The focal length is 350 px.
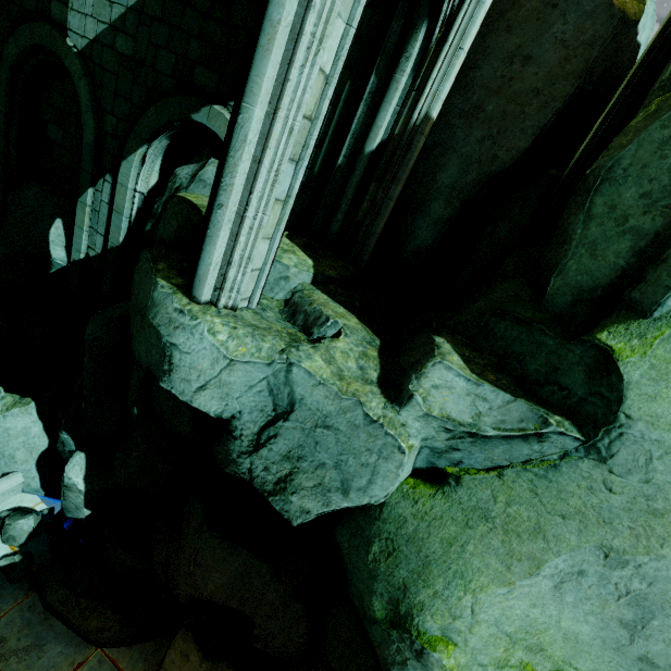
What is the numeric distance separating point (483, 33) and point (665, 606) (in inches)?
298

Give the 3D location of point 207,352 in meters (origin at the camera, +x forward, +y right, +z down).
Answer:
(3.66, -1.36, 0.18)

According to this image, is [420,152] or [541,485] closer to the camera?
[541,485]

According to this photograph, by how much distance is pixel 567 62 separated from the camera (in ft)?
16.6

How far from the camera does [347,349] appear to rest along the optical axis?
411 centimetres

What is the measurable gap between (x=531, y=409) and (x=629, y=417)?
2.35 ft

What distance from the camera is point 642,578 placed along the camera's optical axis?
9.60 feet

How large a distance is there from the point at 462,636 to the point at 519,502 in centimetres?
125

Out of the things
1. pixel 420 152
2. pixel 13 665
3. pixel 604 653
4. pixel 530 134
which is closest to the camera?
pixel 604 653

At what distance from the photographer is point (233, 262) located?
365cm

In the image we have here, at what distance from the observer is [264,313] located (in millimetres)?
4500

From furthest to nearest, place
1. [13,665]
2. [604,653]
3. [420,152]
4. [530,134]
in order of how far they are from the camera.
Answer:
[13,665]
[420,152]
[530,134]
[604,653]

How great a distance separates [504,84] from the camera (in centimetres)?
536

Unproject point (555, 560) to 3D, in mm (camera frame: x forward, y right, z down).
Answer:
(3058, 1899, 1949)

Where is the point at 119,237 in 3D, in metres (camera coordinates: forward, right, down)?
(8.42, -5.29, -2.39)

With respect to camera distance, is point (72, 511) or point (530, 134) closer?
point (530, 134)

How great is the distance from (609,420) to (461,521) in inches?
62.6

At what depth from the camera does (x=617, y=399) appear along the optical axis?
301cm

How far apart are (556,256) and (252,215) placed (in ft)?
10.6

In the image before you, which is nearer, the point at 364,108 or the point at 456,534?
the point at 456,534

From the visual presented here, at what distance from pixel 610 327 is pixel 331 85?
350 centimetres

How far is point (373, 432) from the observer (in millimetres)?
3519

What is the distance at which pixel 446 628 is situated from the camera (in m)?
3.12
